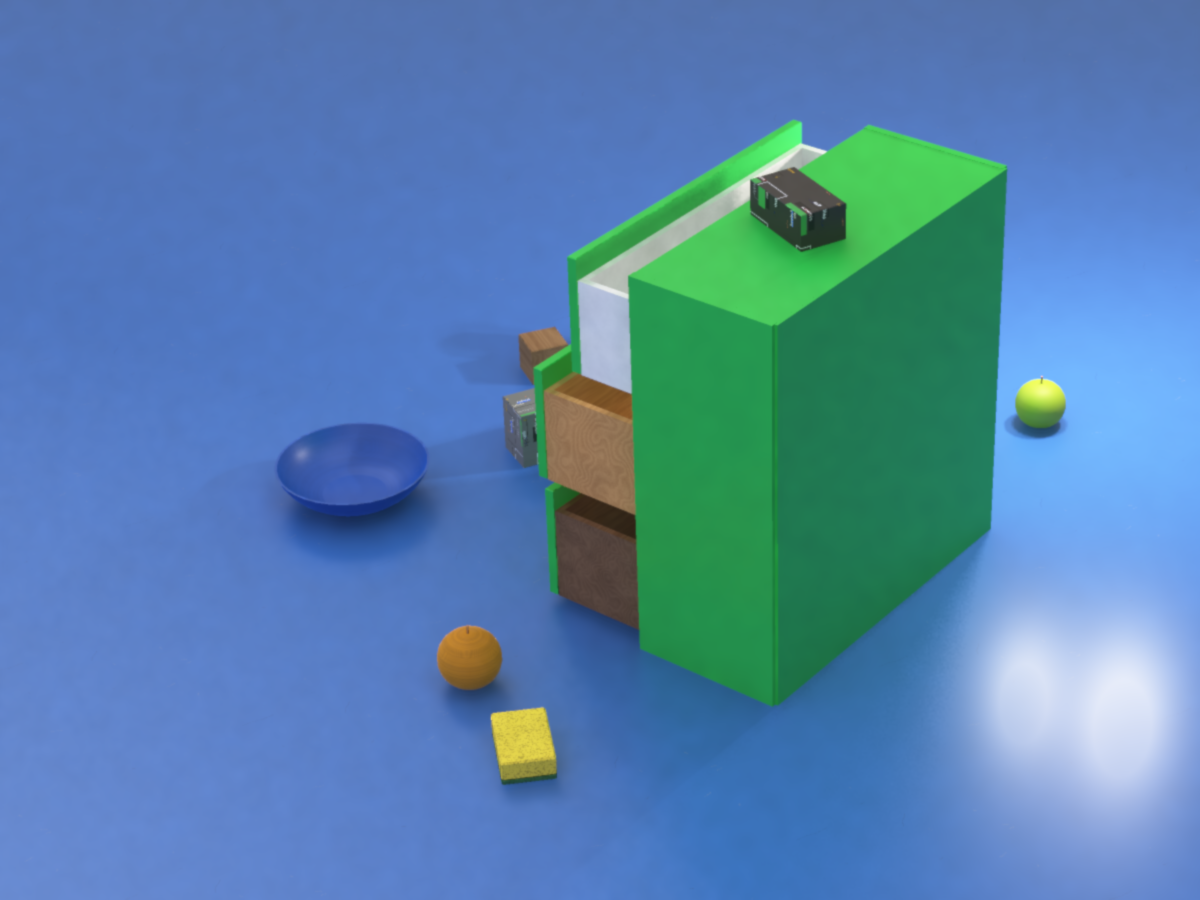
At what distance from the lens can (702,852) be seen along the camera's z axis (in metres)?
2.984

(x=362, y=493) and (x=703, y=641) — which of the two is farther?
(x=362, y=493)

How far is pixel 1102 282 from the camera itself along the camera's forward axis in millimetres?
4003

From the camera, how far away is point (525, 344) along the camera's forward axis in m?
3.805

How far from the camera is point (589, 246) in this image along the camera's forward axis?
3.128m

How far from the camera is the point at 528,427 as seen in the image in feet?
11.842

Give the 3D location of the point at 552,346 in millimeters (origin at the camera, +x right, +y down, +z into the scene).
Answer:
(-63, -137, 3795)

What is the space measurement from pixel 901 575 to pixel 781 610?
10.00 inches

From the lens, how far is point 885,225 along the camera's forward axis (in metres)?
3.120

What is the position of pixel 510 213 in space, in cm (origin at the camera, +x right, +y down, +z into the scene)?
(-13.3, -35.0, 424.4)

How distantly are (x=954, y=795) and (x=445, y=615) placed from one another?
0.665 m

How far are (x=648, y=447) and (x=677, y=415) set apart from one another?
69 mm

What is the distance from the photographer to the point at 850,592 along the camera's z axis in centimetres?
324.8

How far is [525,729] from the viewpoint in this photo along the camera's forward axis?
10.253 ft

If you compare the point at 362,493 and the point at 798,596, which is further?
the point at 362,493

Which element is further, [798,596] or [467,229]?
[467,229]

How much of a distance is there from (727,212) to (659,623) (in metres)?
0.479

